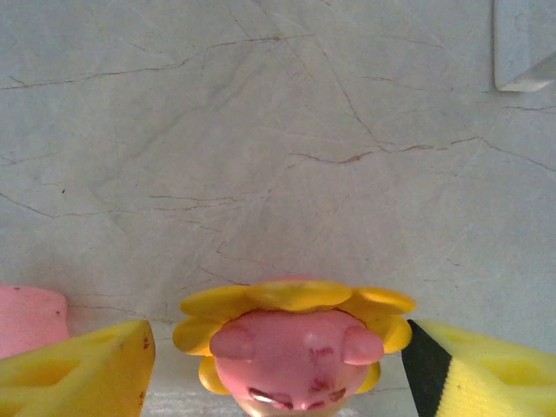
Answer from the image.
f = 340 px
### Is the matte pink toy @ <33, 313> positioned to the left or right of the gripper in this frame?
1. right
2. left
2

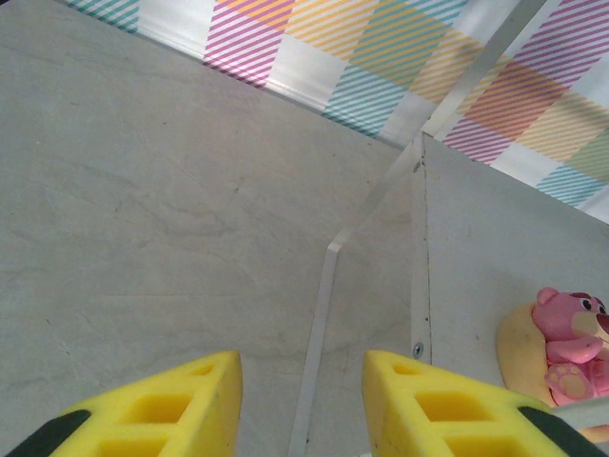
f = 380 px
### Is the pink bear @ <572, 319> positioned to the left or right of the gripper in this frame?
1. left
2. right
2

